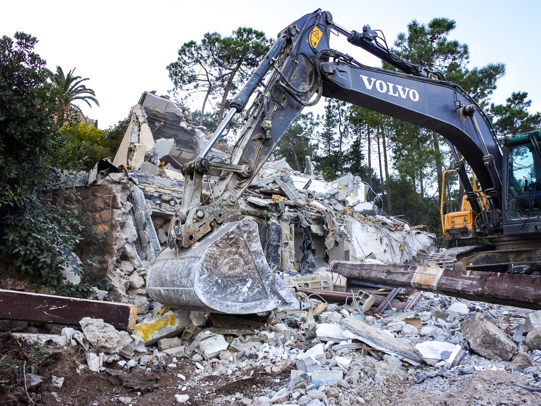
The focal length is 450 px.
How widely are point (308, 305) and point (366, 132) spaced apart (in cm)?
2460

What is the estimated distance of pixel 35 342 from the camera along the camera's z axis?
3.67m

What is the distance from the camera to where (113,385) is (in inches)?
143

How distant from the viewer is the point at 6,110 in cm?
533

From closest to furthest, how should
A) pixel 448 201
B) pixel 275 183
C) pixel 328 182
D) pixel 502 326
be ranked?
pixel 502 326, pixel 275 183, pixel 328 182, pixel 448 201

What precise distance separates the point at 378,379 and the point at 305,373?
0.57 metres

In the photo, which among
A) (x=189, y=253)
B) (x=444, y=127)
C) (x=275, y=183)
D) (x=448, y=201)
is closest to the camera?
(x=189, y=253)

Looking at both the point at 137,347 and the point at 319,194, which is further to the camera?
the point at 319,194

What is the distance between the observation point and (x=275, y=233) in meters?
9.76

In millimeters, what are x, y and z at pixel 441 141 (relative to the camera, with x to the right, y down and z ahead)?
(8076, -2909, 21248)

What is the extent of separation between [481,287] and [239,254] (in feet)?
7.85

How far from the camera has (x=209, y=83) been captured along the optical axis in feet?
72.7

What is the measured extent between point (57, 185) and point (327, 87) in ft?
13.2

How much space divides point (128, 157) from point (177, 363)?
13894 millimetres

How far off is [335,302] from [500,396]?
11.3ft

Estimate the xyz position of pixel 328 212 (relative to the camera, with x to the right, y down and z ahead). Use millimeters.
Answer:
(1612, 268, 12481)

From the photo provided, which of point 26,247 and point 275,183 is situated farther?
point 275,183

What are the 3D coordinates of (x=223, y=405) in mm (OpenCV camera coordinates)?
(-343, 1472, 3250)

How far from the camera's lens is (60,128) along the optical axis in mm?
5956

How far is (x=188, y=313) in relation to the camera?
15.7 ft

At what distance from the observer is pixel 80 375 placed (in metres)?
3.63

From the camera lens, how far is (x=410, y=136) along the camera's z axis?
20.1 metres

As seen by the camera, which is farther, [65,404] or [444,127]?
[444,127]
